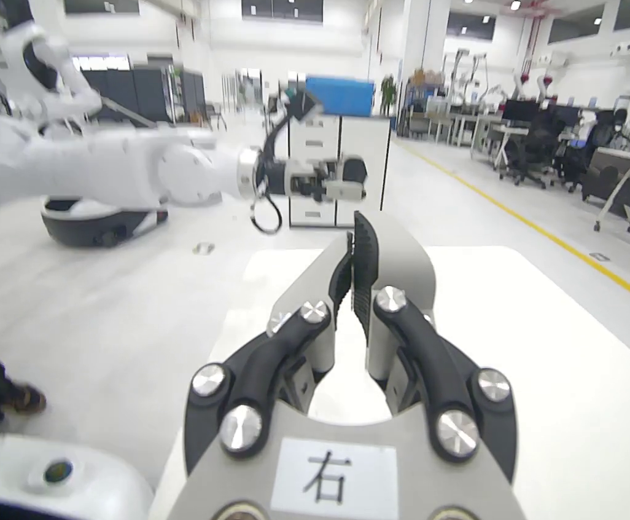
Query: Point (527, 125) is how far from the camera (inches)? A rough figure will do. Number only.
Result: 138
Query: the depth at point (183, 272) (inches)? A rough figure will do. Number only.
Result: 71
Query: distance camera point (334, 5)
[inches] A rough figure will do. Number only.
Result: 200
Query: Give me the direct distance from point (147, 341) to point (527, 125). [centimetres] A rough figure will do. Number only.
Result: 474
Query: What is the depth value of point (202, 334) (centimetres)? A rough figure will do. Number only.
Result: 135
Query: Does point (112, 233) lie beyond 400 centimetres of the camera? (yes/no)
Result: No
